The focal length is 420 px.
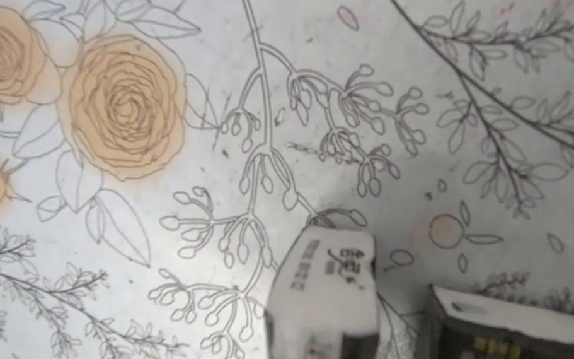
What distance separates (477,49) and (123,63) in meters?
0.10

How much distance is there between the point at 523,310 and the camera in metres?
0.10

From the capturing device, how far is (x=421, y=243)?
0.12 metres

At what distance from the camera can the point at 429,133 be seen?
0.11 metres

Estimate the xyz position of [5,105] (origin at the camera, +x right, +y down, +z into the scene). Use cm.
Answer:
(-8.5, -2.1, 13.5)

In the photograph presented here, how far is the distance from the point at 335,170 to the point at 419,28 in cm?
4.0

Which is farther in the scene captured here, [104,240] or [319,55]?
[104,240]

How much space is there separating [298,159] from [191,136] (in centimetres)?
3.2

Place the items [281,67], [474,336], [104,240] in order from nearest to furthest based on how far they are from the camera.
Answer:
1. [474,336]
2. [281,67]
3. [104,240]

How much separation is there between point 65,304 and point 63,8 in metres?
0.09

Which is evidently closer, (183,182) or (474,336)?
(474,336)

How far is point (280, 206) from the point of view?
0.399ft

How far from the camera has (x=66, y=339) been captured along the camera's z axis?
146mm

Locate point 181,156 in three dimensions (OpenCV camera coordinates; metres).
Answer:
(-0.030, -0.006, 0.125)

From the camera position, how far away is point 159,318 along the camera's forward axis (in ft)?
0.45

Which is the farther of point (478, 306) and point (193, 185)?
point (193, 185)

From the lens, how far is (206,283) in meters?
0.13

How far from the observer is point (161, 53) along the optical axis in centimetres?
12.1

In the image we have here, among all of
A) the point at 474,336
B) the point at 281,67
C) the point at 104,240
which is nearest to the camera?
the point at 474,336

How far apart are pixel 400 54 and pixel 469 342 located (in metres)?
0.07

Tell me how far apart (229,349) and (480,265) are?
78 millimetres

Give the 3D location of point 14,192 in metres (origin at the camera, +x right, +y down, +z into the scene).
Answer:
(-0.085, 0.004, 0.140)

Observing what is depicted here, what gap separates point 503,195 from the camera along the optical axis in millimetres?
108
